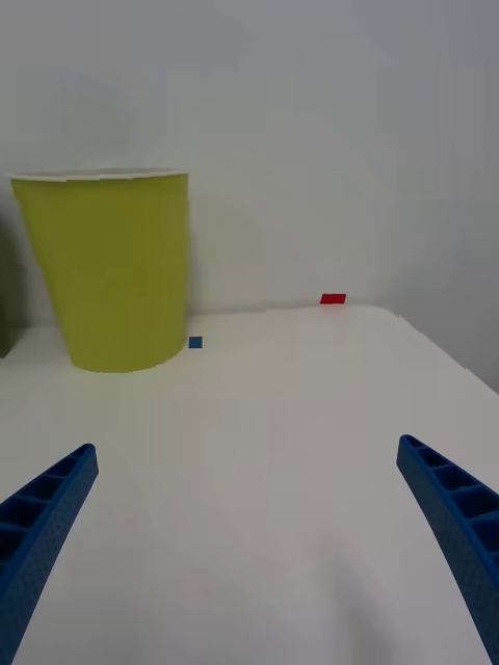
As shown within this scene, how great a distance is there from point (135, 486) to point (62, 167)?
0.45 metres

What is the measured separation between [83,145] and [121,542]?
1.641 feet

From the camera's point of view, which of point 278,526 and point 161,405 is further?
point 161,405

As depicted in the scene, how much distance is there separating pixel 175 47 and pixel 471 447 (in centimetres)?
57.5

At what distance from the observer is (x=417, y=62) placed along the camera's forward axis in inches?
22.09

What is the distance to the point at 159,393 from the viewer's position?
464 mm

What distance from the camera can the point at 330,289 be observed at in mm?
703

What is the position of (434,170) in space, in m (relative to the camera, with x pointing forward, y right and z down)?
(0.634, 0.291, -0.255)

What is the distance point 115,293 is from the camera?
0.45m

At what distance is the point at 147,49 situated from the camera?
0.51 metres

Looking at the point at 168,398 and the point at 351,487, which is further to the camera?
the point at 168,398

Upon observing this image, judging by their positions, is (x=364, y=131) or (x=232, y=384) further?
(x=364, y=131)

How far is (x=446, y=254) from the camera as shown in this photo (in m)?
0.70

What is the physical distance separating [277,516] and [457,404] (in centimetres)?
25.3

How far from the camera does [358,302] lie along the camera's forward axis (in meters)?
0.72

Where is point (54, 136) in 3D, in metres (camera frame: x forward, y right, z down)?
(0.540, -0.258, -0.263)

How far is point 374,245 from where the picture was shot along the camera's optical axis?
2.222 ft

